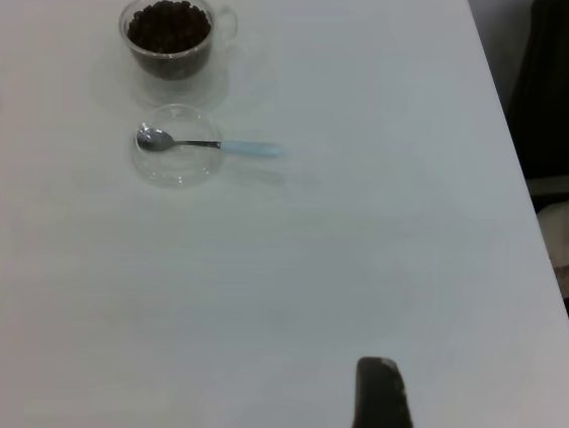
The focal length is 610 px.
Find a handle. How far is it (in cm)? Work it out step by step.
Pixel: (258, 149)
Edges: (221, 144), (284, 152)
Apparent size = √((284 - 221)² + (152 - 144)²) = 64 px
True size ≈ 6.0 cm
Depth = focal length × true size / apparent size = 610 × 6.0 / 64 = 57.2 cm
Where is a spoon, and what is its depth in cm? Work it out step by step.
Pixel: (157, 140)
Edges: (136, 137), (281, 156)
Apparent size = √((281 - 136)² + (156 - 137)²) = 146 px
True size ≈ 13.5 cm
Depth = focal length × true size / apparent size = 610 × 13.5 / 146 = 56.4 cm
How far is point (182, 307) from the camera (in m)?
0.492
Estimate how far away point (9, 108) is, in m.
0.591
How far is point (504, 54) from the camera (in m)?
1.017
